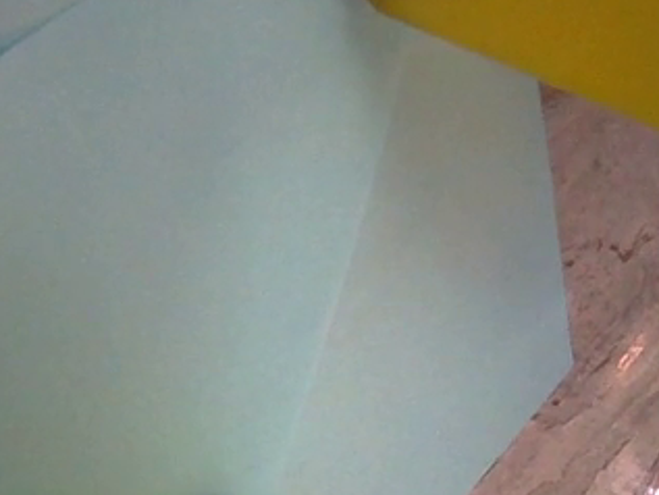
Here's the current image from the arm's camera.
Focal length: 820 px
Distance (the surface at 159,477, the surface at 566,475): 4.0 inches
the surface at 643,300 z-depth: 6.5 inches
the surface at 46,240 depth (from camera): 2.6 inches
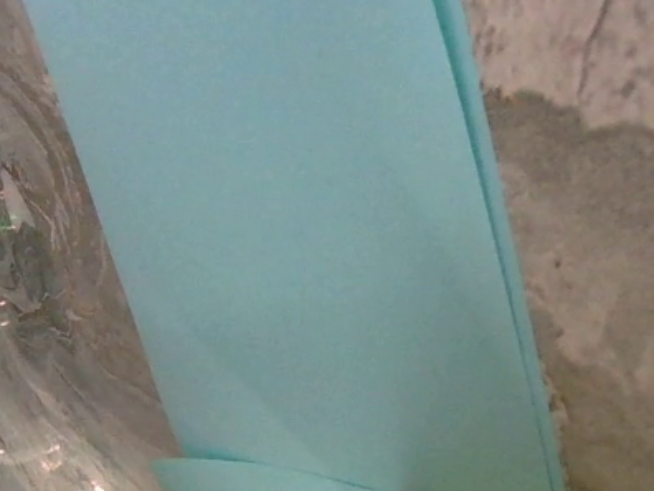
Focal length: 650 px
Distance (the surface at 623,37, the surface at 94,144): 4.3 inches
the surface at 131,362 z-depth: 6.2 inches
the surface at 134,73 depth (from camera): 4.6 inches
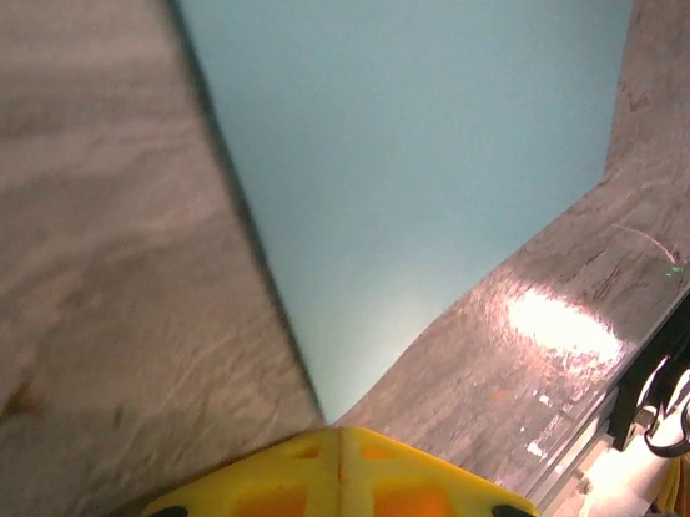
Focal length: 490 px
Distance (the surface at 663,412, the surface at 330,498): 11.9 inches
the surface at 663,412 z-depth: 11.5 inches
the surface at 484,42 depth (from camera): 3.2 inches
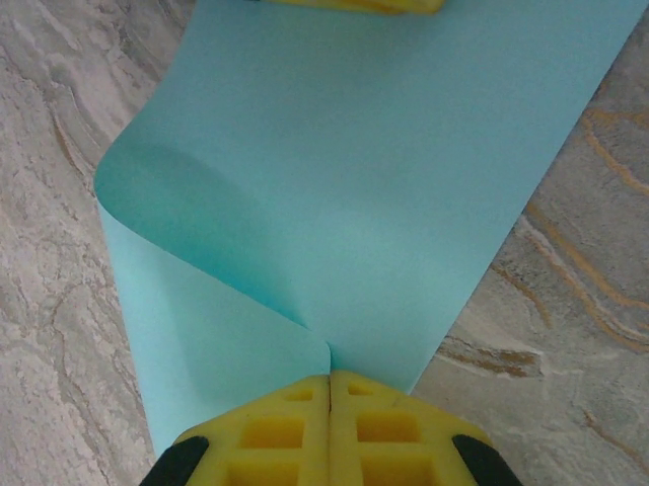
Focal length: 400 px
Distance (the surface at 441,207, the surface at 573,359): 1.6 inches
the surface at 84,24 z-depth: 4.8 inches
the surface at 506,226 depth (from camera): 3.2 inches
